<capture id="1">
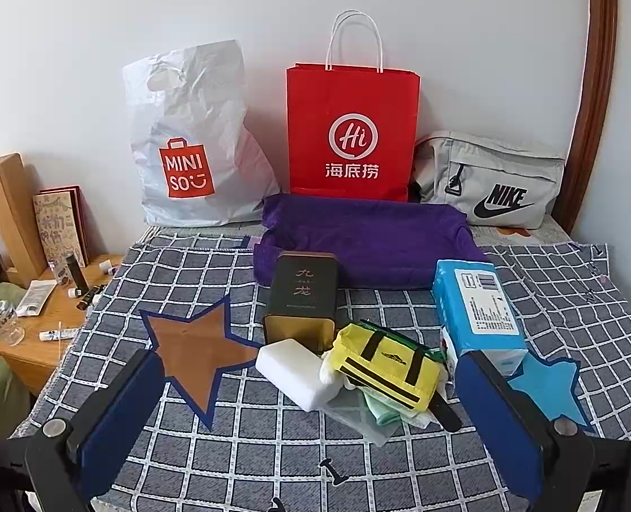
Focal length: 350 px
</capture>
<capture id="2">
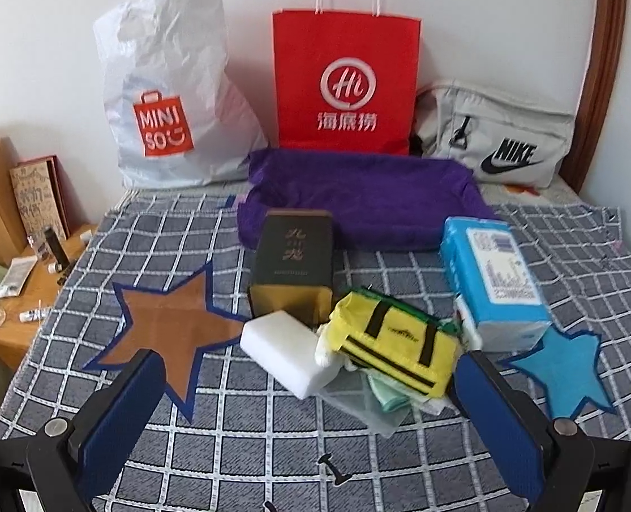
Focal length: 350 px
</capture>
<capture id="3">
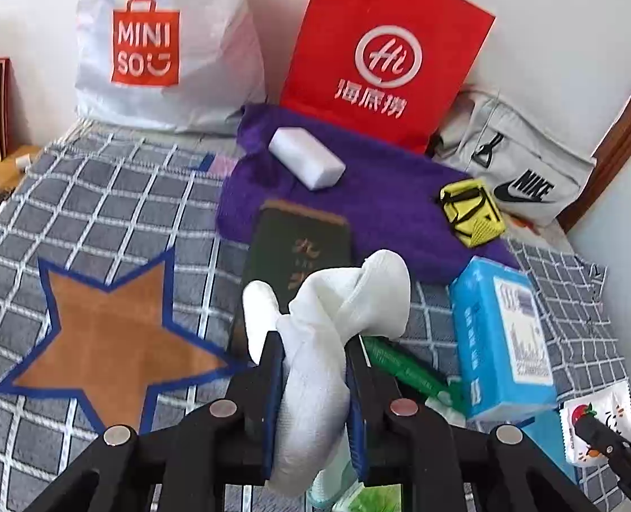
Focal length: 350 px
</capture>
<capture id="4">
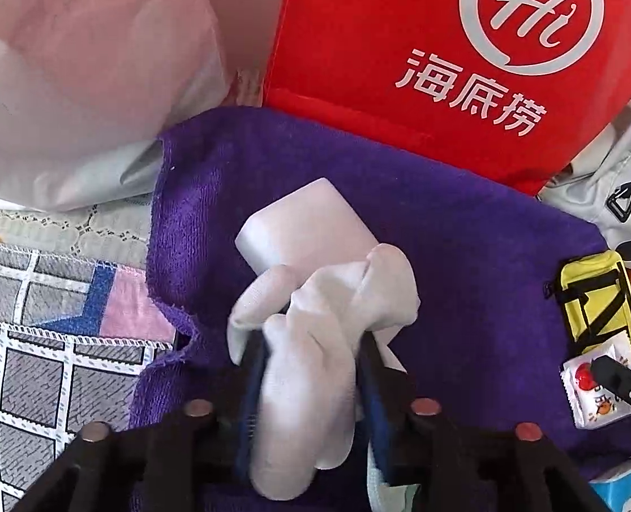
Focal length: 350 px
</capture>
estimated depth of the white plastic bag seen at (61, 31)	6.8 cm
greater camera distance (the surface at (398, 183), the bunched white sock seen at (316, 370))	The surface at (398, 183)
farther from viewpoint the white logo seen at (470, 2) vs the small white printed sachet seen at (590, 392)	The small white printed sachet
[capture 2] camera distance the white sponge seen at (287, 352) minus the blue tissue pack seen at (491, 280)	-4.6 cm
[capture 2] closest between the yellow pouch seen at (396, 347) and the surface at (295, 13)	The yellow pouch seen at (396, 347)
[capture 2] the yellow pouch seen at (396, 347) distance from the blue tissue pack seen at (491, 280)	14.6 cm
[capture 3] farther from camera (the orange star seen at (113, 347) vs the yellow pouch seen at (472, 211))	The yellow pouch
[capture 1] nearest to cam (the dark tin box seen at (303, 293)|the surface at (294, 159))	The dark tin box seen at (303, 293)
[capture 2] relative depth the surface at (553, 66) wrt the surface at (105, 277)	17.8 cm
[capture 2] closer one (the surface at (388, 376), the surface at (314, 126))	The surface at (388, 376)
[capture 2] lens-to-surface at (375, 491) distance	22.8 cm
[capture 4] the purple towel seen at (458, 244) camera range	22.2 cm
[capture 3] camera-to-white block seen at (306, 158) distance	37.7 cm
